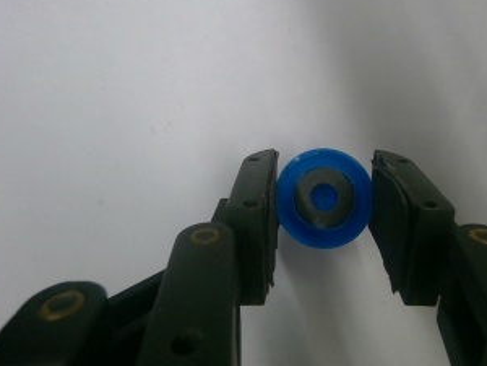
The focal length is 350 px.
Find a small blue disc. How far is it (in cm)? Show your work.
Location: (318, 238)
Edge pixels: (324, 148), (324, 248)
Span in the image = 248 − 148 = 100 px
Physical span ≈ 2.7 cm
Distance = focal length × physical span ÷ span in the image = 350 × 2.7 ÷ 100 = 9.5 cm
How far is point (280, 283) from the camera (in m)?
0.119
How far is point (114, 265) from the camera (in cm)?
11.7
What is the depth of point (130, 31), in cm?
12.9
